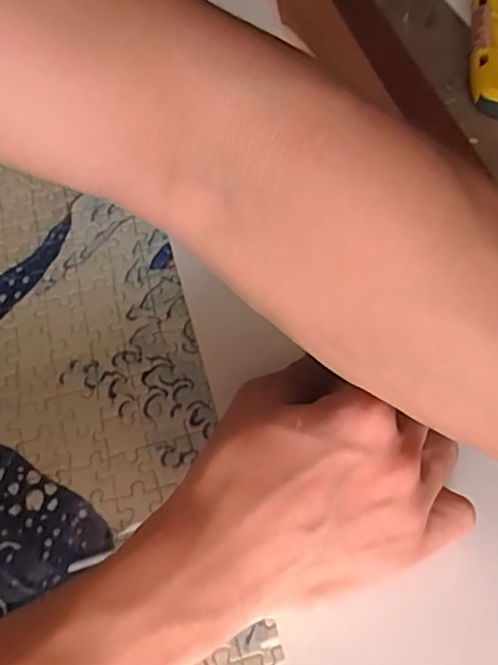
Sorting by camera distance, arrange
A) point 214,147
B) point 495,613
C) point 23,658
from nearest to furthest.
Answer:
point 214,147 → point 23,658 → point 495,613

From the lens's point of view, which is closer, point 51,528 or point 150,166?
point 150,166

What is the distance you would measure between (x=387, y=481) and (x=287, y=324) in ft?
0.241

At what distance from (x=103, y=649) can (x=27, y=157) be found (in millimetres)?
145

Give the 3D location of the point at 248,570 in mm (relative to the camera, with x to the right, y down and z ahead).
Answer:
(0, 81, 212)

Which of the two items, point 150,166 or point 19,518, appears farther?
point 19,518

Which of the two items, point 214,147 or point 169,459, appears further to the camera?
point 169,459

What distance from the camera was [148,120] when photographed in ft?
0.495

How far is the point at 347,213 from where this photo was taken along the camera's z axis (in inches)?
6.14

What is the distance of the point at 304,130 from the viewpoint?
6.05 inches

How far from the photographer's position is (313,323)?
179 mm

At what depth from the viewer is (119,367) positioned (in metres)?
0.310

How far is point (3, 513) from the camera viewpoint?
10.88 inches

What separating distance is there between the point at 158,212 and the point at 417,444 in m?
0.129

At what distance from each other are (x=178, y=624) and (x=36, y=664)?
0.043 meters

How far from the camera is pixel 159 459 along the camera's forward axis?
0.929 ft

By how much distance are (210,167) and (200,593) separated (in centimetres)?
13.5

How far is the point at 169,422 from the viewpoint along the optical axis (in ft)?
0.960

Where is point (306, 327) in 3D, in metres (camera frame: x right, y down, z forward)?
(0.017, -0.001, 0.182)

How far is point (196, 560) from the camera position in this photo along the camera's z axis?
0.678ft

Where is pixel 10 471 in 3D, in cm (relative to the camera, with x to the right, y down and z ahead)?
(-10.6, 6.2, 28.7)

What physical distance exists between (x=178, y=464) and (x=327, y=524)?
0.087 meters

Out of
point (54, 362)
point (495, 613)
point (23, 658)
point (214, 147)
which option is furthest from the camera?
point (54, 362)
